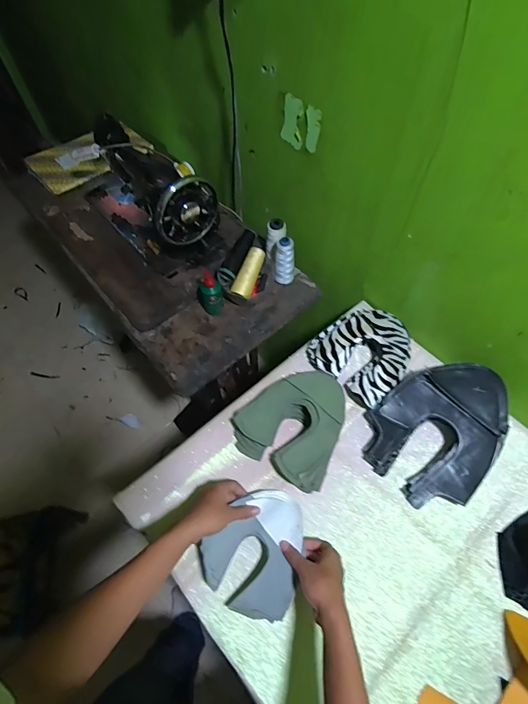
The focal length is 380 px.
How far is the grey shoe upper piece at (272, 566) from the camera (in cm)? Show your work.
Edge pixels: (255, 490), (255, 619)
Actual size ≈ 18.8 cm
Size in the image = 619 − 490 = 129 px
Distance from the camera = focal length × actual size / size in the image = 380 × 18.8 / 129 = 55.4 cm
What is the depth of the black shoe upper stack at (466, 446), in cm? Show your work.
Edge pixels: (366, 419), (508, 419)
Actual size ≈ 23.2 cm
Size in the image = 508 − 366 = 142 px
Distance from the camera = focal length × actual size / size in the image = 380 × 23.2 / 142 = 62.1 cm
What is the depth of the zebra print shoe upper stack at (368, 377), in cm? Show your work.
Edge pixels: (396, 317), (336, 379)
Actual size ≈ 16.2 cm
Size in the image = √((396 − 336)² + (379 − 317)²) = 86 px
Distance from the camera = focal length × actual size / size in the image = 380 × 16.2 / 86 = 71.6 cm
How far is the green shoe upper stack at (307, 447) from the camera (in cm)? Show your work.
Edge pixels: (309, 370), (308, 493)
Actual size ≈ 21.2 cm
Size in the image = √((309 − 308)² + (493 − 370)²) = 123 px
Distance from the camera = focal length × actual size / size in the image = 380 × 21.2 / 123 = 65.5 cm
